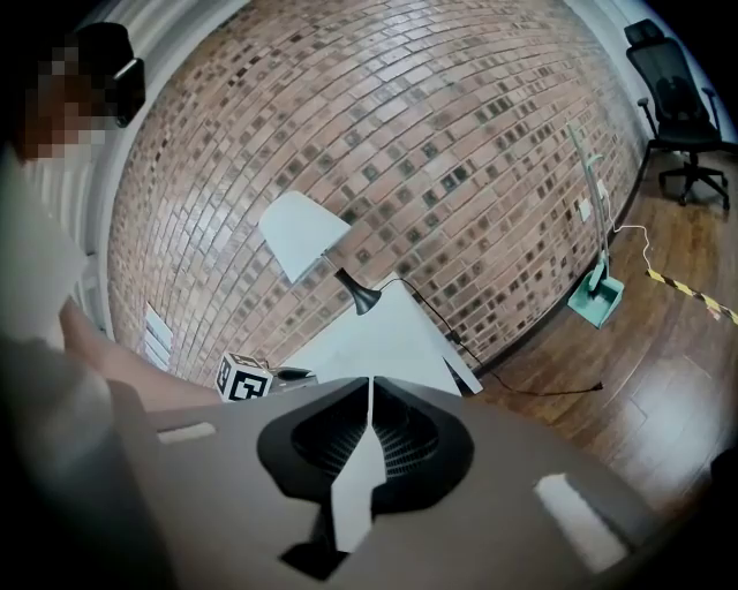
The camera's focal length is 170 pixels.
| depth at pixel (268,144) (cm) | 42 |
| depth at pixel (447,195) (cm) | 49 |
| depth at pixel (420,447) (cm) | 6 |
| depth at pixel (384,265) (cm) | 58 |
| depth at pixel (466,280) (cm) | 60 |
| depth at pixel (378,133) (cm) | 42 |
